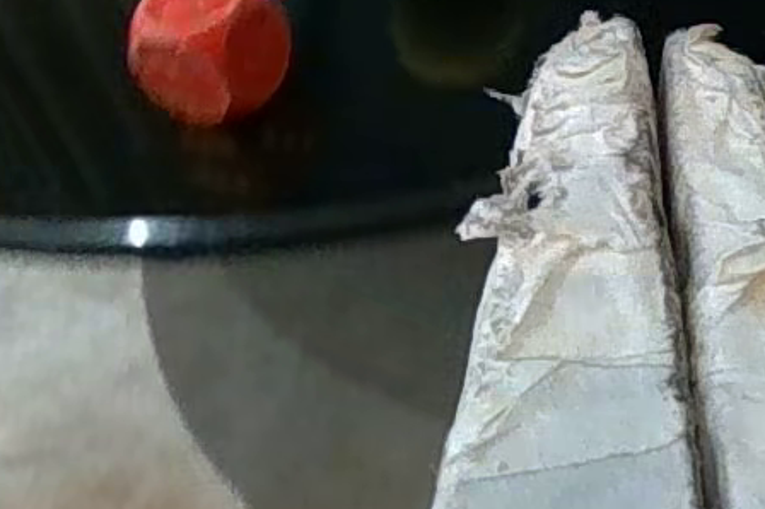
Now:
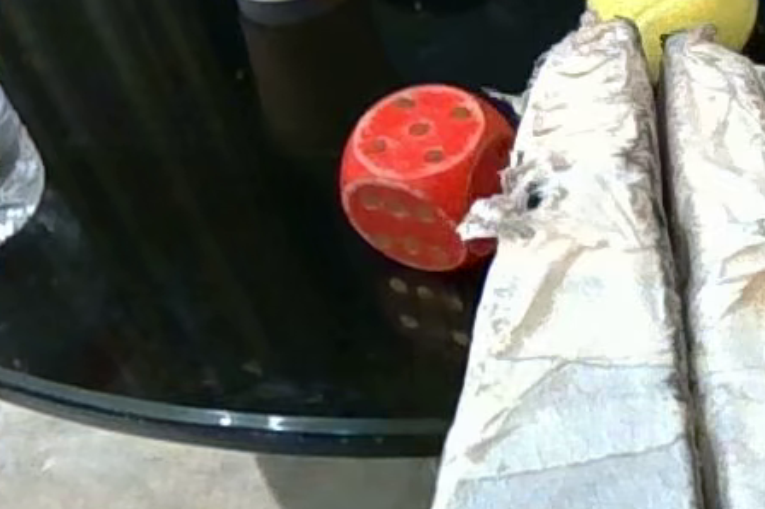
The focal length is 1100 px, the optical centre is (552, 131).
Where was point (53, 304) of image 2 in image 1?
out of view
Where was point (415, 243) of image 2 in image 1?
[190, 95]
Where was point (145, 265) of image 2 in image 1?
out of view
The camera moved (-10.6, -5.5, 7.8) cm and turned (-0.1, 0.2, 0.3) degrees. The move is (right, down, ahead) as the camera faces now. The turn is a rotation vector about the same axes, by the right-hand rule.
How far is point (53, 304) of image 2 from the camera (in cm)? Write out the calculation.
In image 1: out of view, so can't triangulate
Estimated depth ~ 41.1 cm
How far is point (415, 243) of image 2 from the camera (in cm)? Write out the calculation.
In image 1: (190, 95)
Lens distortion: small
Corrected for the turn = (190, 95) rotated by (0.1, -0.2, -0.3) degrees = (186, 95)
Parallax in x = 186 - 415 = -229 px
Pixels from centre = 186 - 552 = -366 px
Depth = (focal length * move right - pixels from centre * move ahead) / parallax = (1100 * (-10.6) - (-366) * 7.8) / (-229) = (-11660 - (-2854.8)) / (-229) = -8805.2 / (-229) = 38.5 cm
